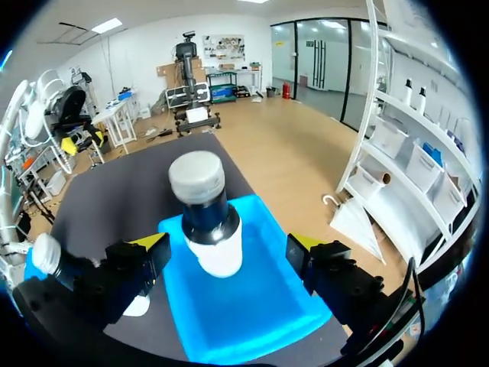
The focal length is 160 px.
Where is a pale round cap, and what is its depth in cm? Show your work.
Location: (195, 173)
Edges: (171, 184), (223, 171)
Size in the image = sqrt((223 - 171)**2 + (184 - 171)**2) = 54 px
Actual size ~ 3.8 cm
Distance from the camera = focal length * actual size / size in the image = 160 * 3.8 / 54 = 11.3 cm
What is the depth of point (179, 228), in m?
0.246
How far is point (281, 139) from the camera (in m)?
2.118
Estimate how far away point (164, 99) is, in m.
3.248
